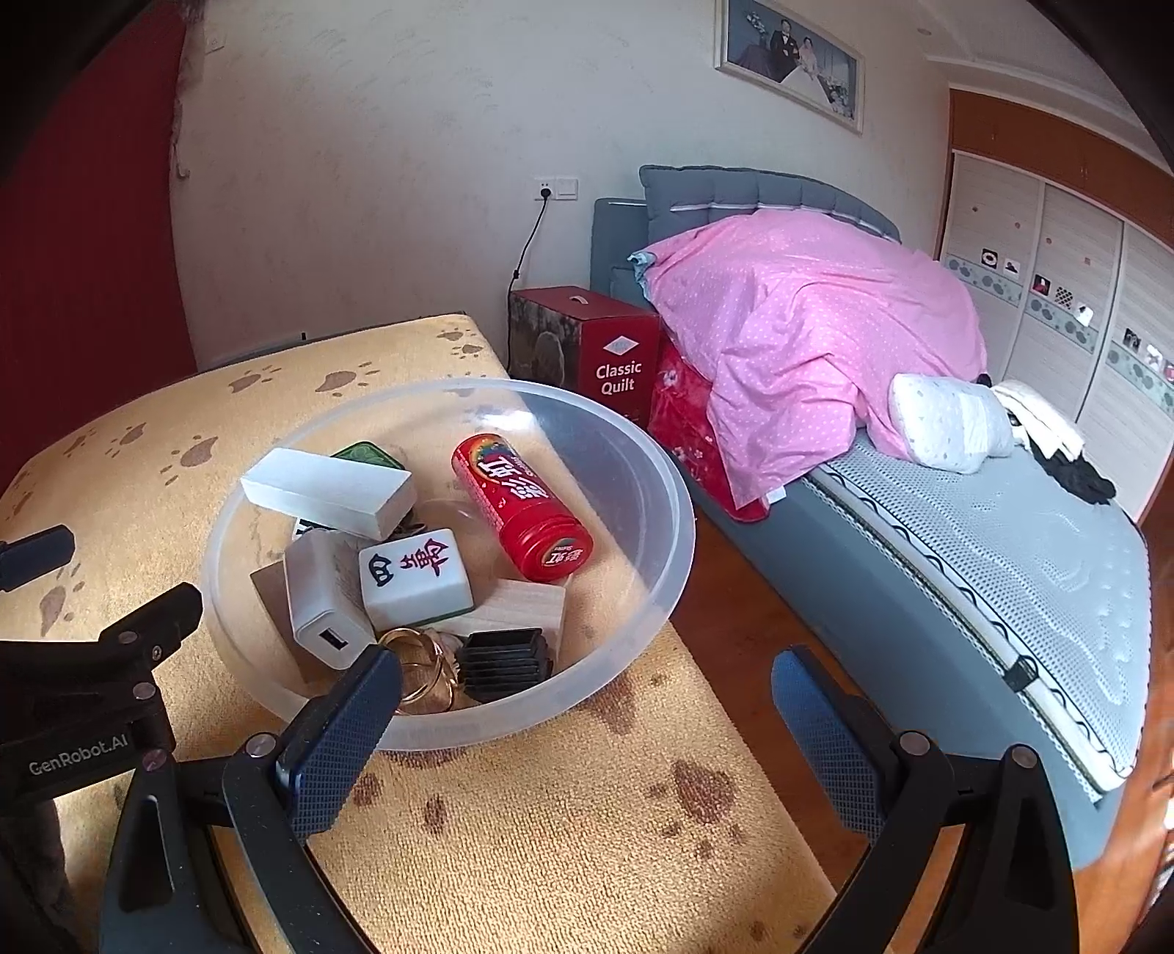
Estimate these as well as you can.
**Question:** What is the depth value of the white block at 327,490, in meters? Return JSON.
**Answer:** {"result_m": 0.166}

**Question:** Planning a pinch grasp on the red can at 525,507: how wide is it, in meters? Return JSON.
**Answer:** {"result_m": 0.030}

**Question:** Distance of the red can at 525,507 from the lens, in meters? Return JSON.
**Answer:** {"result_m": 0.189}

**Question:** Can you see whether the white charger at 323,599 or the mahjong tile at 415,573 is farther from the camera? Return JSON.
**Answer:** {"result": "mahjong tile"}

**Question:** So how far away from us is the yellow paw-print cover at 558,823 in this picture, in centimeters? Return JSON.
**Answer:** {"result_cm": 12.0}

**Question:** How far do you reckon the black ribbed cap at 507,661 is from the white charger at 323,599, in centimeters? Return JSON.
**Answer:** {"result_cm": 6.3}

